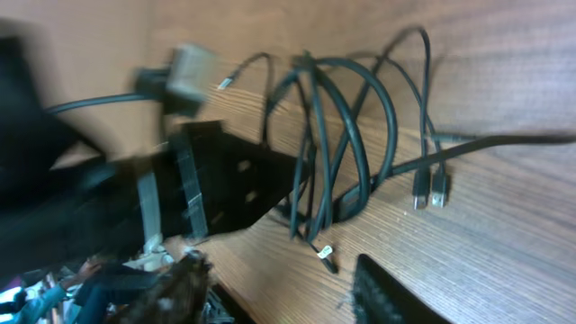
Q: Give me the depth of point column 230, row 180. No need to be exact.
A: approximately 18 centimeters
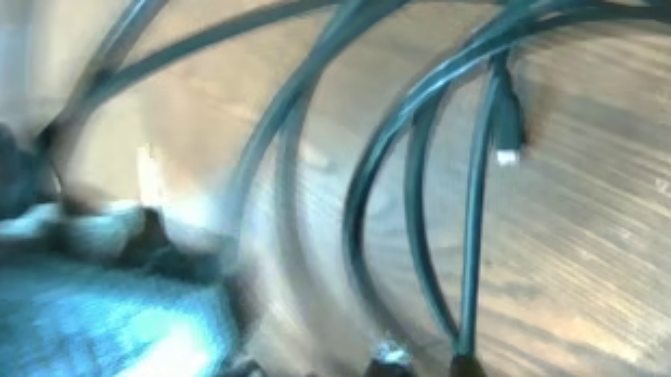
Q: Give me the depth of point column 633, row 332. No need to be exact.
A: approximately 26 centimeters
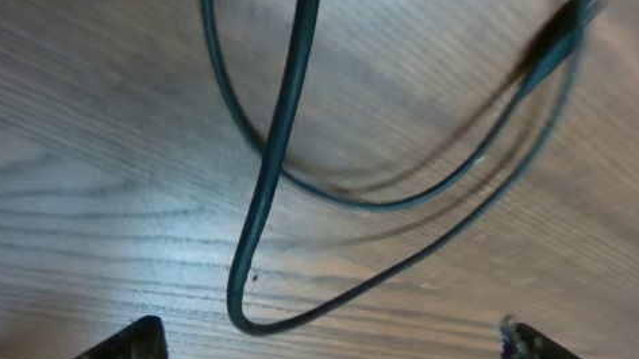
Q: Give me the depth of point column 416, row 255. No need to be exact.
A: approximately 24 centimeters
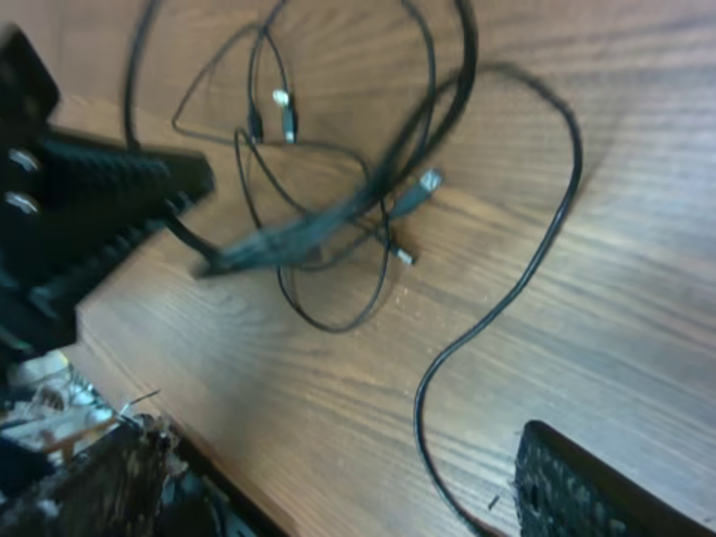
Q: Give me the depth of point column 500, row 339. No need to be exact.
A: approximately 33 centimeters
